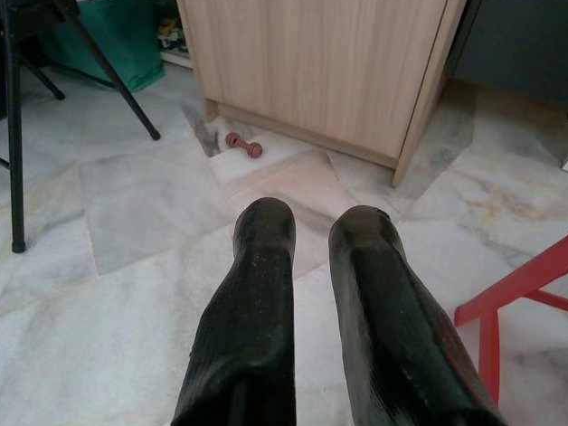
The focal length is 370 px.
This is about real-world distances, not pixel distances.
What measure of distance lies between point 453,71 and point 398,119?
17.6cm

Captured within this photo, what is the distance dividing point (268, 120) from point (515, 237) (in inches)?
25.12

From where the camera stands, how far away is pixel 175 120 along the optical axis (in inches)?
41.09

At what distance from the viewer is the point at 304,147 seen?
0.966 meters

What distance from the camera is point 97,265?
75.8 centimetres

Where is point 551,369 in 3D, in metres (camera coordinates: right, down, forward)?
(0.448, 0.262, 0.606)

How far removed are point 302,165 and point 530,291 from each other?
0.575m

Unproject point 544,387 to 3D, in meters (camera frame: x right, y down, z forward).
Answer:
(0.426, 0.285, 0.590)

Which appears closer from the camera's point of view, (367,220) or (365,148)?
(367,220)

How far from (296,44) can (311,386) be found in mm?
636

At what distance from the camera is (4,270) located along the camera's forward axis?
75.2 centimetres

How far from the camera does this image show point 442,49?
1.986ft

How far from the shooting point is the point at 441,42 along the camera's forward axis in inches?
23.50

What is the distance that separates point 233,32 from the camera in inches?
30.53

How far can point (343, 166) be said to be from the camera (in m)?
0.919

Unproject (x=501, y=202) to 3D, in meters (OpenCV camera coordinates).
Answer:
(0.505, -0.025, 0.840)

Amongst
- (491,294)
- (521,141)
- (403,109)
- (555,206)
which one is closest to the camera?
(491,294)

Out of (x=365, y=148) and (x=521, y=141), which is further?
(x=521, y=141)

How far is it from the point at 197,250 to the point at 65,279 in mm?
268

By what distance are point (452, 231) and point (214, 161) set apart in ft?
1.937

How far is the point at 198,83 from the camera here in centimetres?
93.6

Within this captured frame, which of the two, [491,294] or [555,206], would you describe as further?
[555,206]

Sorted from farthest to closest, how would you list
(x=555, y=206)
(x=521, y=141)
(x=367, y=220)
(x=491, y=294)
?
(x=521, y=141)
(x=555, y=206)
(x=491, y=294)
(x=367, y=220)
